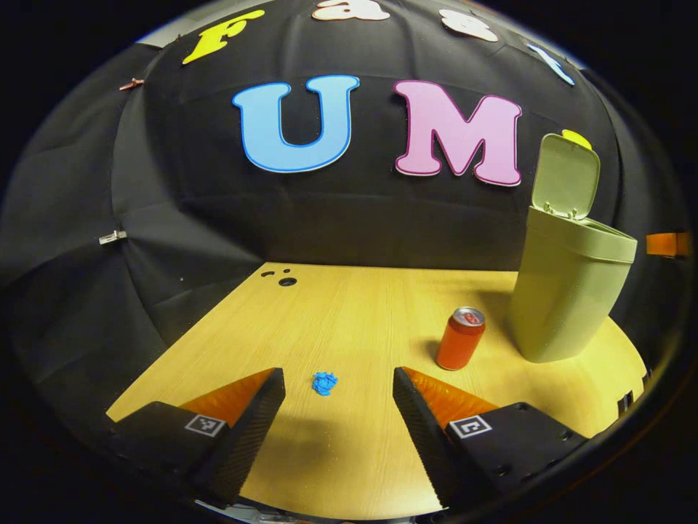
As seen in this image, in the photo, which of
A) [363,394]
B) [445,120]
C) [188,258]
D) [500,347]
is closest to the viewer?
[363,394]

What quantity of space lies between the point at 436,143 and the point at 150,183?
2.840ft

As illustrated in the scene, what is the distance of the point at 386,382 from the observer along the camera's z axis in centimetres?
31.7

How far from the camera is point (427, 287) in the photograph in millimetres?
618

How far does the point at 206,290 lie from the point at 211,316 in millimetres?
314

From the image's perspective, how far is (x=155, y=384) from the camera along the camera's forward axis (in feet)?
0.80

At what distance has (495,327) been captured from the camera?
16.60 inches

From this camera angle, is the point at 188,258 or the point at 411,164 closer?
the point at 411,164

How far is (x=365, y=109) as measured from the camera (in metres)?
0.45

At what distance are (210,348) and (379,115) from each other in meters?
0.70

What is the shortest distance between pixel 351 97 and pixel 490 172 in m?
0.41

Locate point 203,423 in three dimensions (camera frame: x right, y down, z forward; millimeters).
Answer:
(-58, 75, 58)

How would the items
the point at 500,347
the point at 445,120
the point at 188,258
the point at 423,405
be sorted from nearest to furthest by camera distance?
1. the point at 423,405
2. the point at 500,347
3. the point at 445,120
4. the point at 188,258

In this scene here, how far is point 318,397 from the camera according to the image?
0.29 m

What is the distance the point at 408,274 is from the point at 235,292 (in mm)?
516

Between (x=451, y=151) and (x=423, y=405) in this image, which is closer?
(x=423, y=405)

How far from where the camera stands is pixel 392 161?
52.3 cm

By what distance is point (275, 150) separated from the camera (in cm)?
51.4

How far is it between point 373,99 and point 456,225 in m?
0.44

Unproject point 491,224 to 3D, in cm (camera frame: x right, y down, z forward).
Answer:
(41.8, -12.7, 58.6)

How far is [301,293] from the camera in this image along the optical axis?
59.2cm

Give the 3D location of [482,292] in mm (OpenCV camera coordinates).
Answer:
(376, 95, 573)
